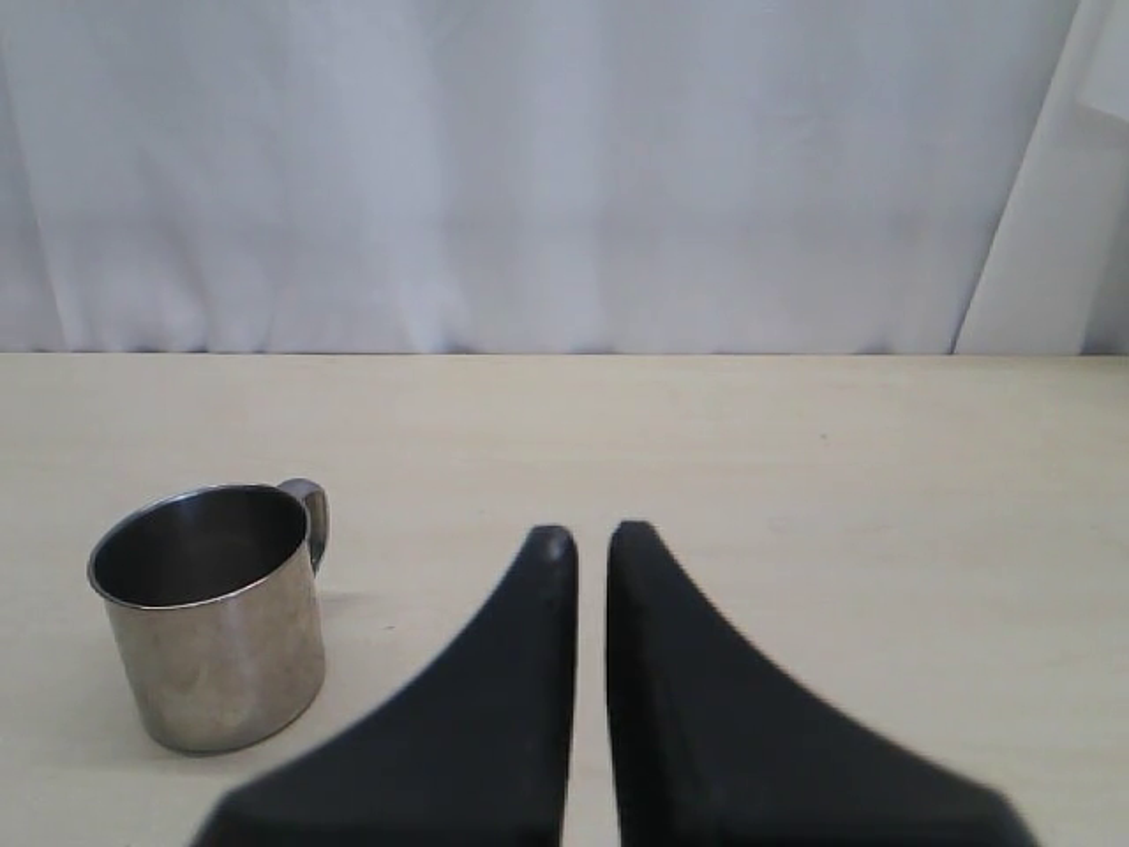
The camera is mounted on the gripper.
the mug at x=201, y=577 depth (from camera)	0.40 m
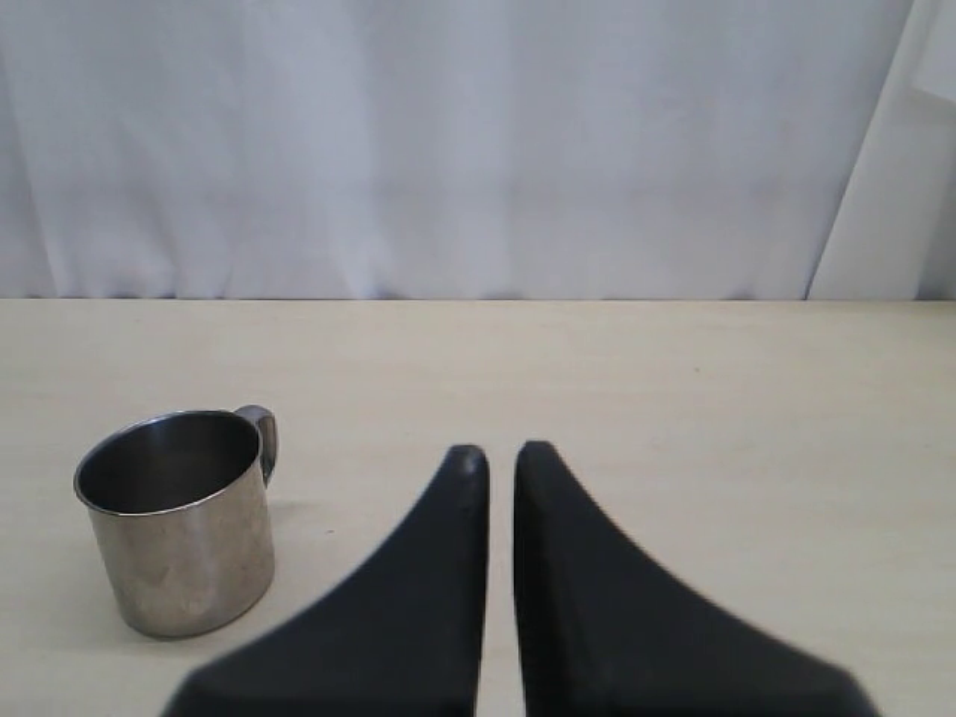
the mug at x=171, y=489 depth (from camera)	0.40 m
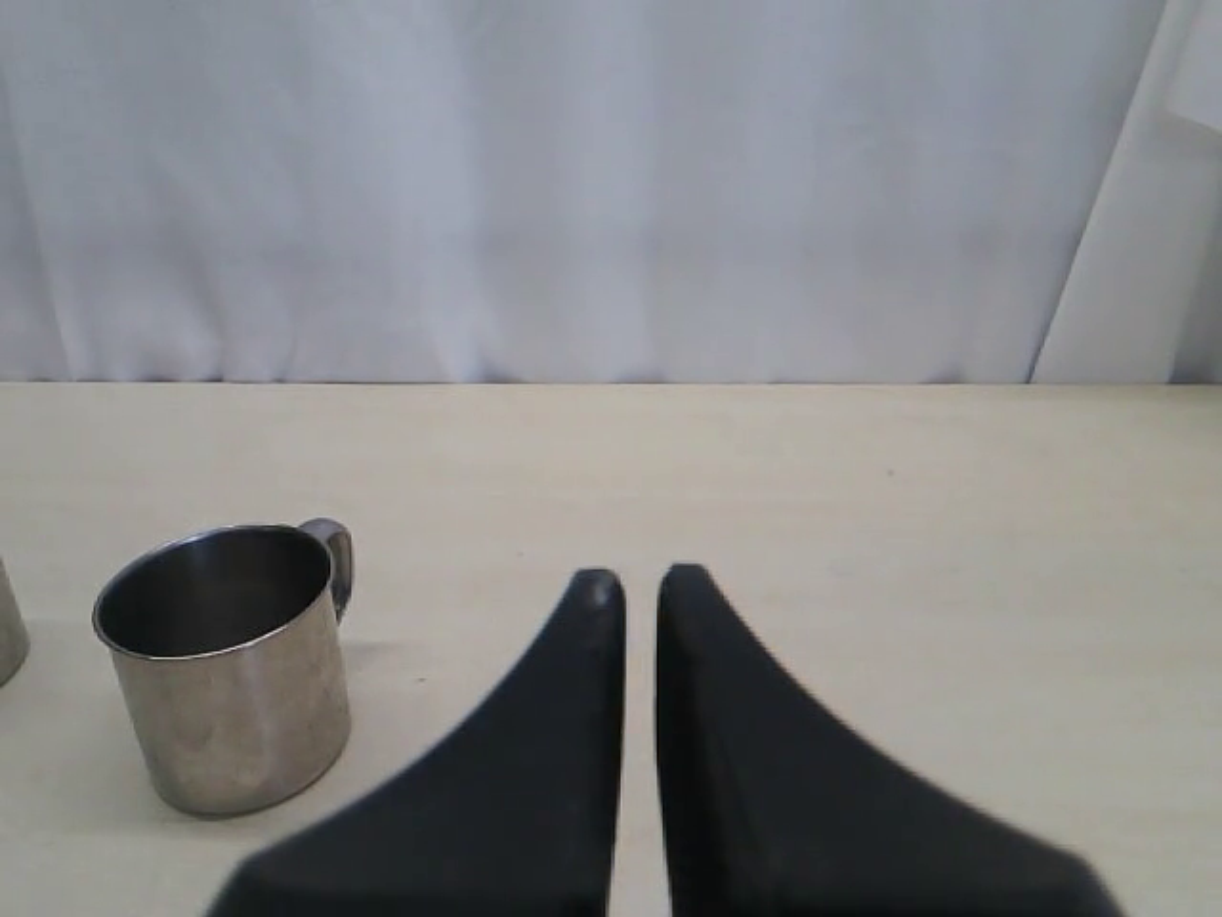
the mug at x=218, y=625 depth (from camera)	0.40 m
